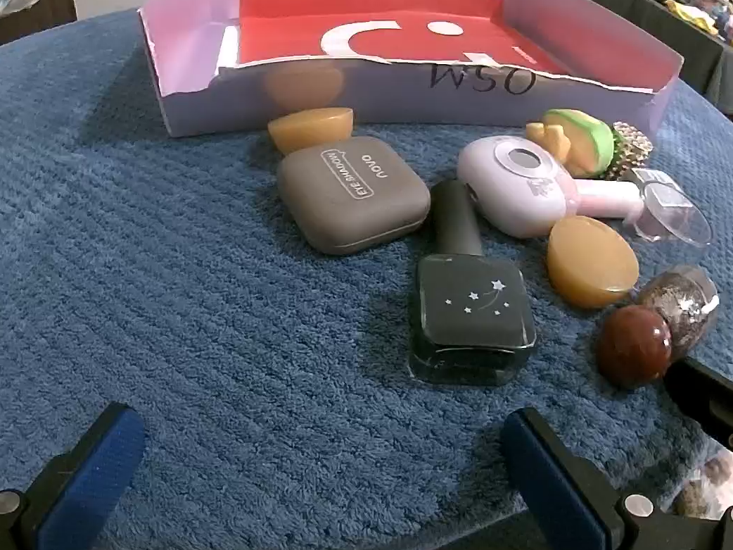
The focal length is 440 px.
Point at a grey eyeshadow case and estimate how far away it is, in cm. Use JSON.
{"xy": [356, 200], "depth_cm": 14.4}
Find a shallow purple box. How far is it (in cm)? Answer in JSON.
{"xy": [414, 101], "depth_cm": 19.3}
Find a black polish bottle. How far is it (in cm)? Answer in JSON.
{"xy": [472, 309], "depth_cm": 11.3}
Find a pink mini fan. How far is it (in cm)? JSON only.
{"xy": [521, 183], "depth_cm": 14.6}
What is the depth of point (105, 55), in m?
0.30
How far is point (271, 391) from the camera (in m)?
0.12
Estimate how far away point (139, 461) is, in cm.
10.1
